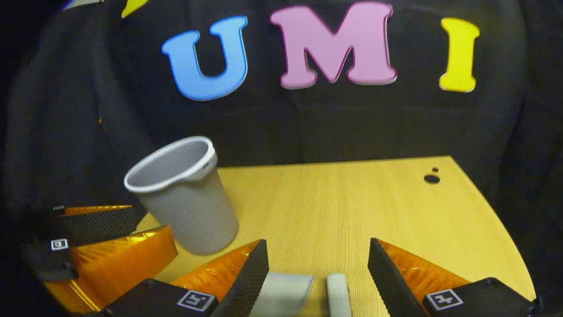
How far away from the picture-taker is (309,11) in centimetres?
35.9

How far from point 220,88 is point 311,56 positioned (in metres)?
0.245

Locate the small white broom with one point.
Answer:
[339,314]

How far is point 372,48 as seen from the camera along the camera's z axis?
0.396m

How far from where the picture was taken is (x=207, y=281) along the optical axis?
8.9cm

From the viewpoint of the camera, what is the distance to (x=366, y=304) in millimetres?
264

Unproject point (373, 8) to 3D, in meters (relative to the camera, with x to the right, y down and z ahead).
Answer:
(0.182, -0.378, 0.325)

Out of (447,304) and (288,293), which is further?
(288,293)

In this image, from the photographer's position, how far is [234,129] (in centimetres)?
59.1

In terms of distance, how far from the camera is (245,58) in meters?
0.455

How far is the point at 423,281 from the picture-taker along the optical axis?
2.81 inches

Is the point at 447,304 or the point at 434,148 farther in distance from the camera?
the point at 434,148

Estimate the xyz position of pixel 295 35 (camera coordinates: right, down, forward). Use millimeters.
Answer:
(21, -312, 404)

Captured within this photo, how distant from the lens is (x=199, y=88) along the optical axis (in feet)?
1.697

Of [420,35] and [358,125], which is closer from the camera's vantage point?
[420,35]

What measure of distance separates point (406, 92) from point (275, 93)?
334 mm

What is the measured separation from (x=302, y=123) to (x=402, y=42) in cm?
34.9

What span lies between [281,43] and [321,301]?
0.594m
